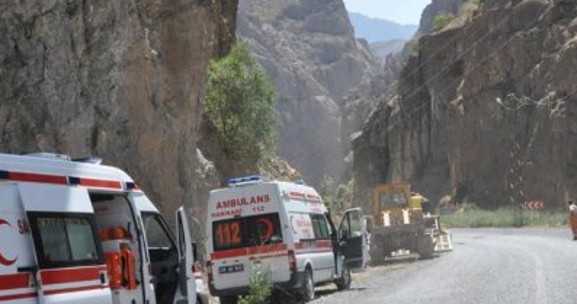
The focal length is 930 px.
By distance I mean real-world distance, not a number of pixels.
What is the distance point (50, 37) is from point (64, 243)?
9975 millimetres

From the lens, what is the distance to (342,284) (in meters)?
23.5

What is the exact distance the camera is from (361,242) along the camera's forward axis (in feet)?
82.5

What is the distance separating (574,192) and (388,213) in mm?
34214

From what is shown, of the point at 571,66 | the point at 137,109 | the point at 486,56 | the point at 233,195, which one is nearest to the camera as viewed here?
the point at 233,195

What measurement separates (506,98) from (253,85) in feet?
107

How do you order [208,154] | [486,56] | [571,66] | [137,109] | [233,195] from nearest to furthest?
1. [233,195]
2. [137,109]
3. [208,154]
4. [571,66]
5. [486,56]

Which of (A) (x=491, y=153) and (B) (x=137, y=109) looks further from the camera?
(A) (x=491, y=153)

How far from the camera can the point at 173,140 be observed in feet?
89.5

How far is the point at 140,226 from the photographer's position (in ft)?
43.0

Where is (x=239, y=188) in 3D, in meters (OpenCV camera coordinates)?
(-1.06, 0.78, 20.11)

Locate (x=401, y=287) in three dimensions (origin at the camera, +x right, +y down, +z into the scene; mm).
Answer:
(2520, 3001, 20678)

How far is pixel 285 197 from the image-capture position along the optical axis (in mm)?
20079

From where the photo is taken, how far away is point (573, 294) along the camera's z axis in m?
15.9

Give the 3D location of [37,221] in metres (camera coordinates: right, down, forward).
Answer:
(-2.84, 0.79, 10.66)

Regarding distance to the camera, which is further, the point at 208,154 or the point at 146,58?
the point at 208,154

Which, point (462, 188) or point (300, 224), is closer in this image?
point (300, 224)

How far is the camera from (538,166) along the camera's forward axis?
68.0 meters

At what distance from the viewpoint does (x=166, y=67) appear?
28.3 metres

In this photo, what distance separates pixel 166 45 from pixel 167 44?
0.25 feet

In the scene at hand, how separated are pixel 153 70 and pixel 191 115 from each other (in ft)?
9.88

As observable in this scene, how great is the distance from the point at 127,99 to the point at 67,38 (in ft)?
14.0

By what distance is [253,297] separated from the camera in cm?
1930
